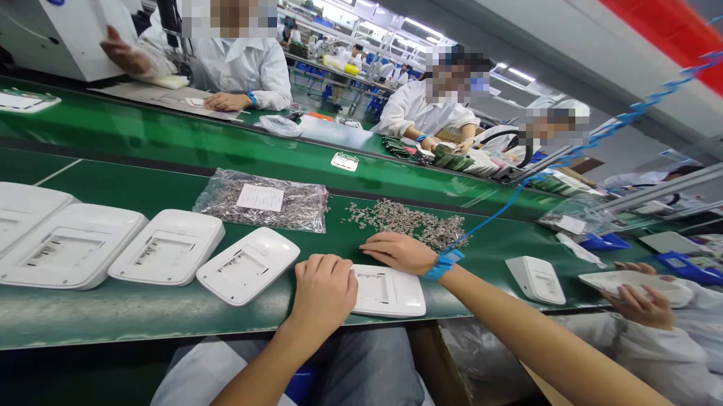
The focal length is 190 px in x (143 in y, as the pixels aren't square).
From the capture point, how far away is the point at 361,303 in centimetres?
30.6

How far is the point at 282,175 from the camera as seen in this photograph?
1227 mm

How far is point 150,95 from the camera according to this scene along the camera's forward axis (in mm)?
516

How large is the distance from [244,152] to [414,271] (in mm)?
1245

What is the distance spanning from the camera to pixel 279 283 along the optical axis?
0.999ft

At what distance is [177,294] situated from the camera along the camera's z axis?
0.706ft

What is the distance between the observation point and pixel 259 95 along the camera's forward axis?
0.733 meters

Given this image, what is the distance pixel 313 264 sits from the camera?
0.900ft

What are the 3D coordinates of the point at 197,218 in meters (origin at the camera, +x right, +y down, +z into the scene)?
(-0.249, 0.032, 0.254)

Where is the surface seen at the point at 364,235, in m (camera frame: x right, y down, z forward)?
(0.003, 0.101, 0.447)

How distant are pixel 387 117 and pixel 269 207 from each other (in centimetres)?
95.8

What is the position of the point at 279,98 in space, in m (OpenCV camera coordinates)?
(-0.367, -0.612, 0.814)

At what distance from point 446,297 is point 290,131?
29.42 inches

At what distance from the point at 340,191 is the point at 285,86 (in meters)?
0.784

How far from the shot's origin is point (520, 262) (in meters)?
0.569

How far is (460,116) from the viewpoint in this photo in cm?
119.3

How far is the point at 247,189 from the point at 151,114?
0.699 meters
